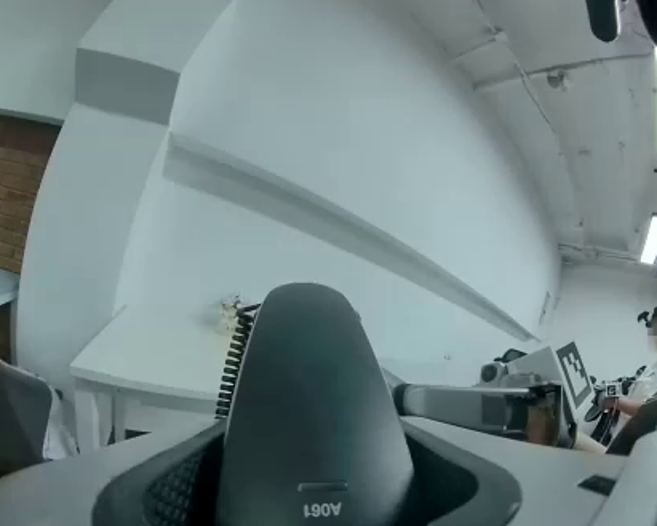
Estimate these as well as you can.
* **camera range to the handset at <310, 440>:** 7.2 cm.
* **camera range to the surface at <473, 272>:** 178.6 cm.
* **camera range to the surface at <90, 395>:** 37.6 cm.
